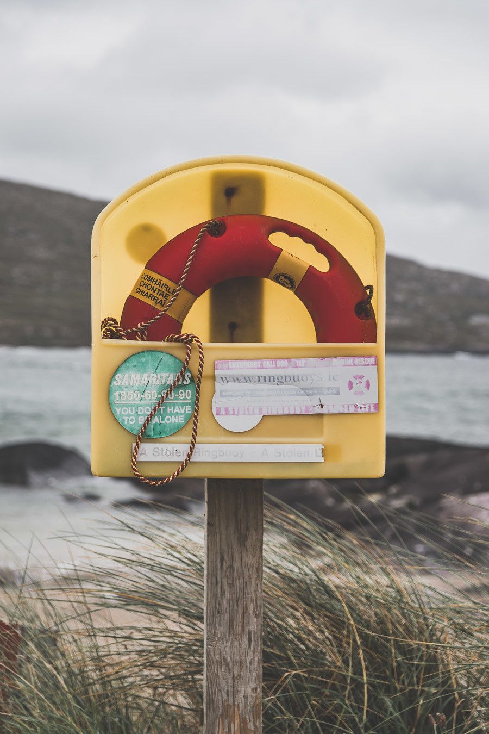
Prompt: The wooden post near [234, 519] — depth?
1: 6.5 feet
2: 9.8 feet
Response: 2

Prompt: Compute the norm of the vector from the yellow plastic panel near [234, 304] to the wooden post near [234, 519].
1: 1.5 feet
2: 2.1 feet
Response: 2

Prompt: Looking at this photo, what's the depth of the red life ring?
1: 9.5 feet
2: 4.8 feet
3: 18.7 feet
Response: 1

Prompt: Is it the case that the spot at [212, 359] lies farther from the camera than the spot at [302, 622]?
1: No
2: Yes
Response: 1

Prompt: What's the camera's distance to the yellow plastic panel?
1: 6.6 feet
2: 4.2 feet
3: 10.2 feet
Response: 3

